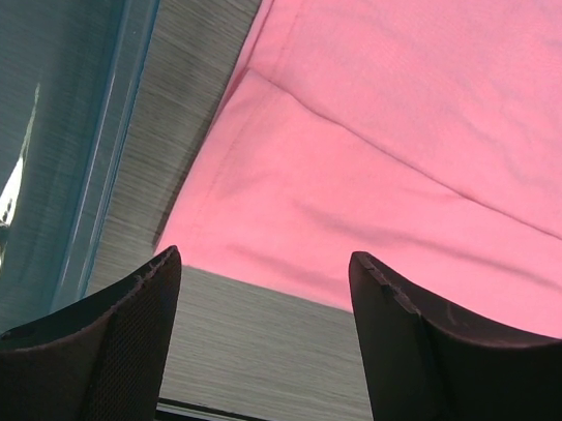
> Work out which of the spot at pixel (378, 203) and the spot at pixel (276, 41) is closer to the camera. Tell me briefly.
The spot at pixel (276, 41).
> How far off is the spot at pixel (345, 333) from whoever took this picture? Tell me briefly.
Looks like 33.7 cm.
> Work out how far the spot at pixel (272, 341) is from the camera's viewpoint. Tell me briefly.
Looks like 31.8 cm.
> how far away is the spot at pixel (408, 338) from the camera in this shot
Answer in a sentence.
Its depth is about 8.9 cm.
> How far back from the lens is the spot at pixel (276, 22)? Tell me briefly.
Roughly 24.2 cm.
